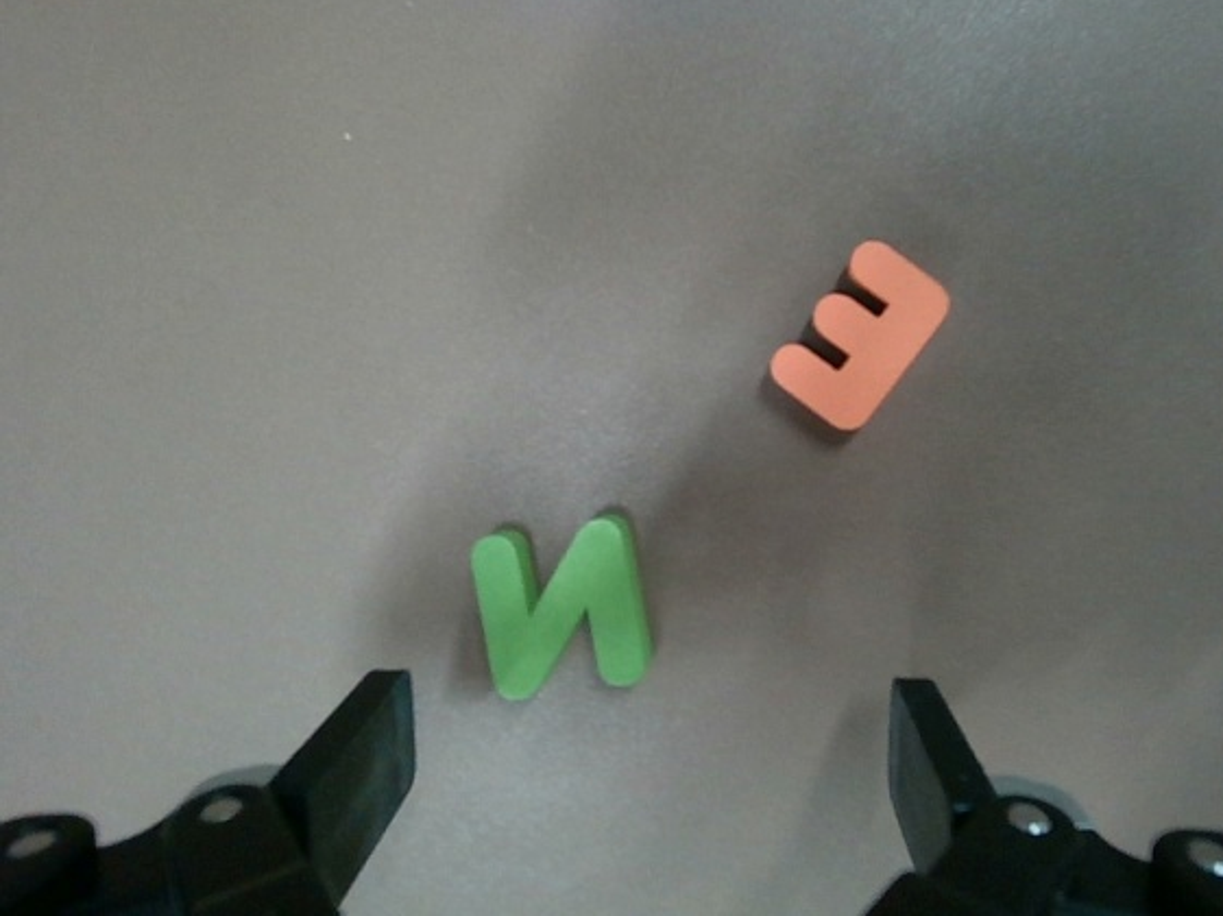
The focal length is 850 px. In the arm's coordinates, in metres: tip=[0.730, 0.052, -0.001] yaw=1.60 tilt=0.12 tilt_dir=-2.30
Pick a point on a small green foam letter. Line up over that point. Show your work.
Small green foam letter: pixel (530, 631)
Where the gripper would land: (652, 719)
Gap right in the image ≈ -0.021 m
Gap up in the image ≈ 0.019 m
Image right, in the arm's axes = (cos(yaw), sin(yaw)) = (cos(1.60), sin(1.60)) = (-0.029, 1.000)
Image up, in the arm's axes = (-sin(yaw), cos(yaw)) = (-1.000, -0.029)
Move = gap right * image right + gap up * image up = -0.021 * (-0.029, 1.000) + 0.019 * (-1.000, -0.029) = (-0.018, -0.022) m
New position = tip + move = (0.730, 0.052) + (-0.018, -0.022) = (0.712, 0.030) m
Length of the move = sqrt((-0.018)^2 + (-0.022)^2) = 0.028 m
Lined up already (within 0.02 m)? 0.028 >= 0.02, so no
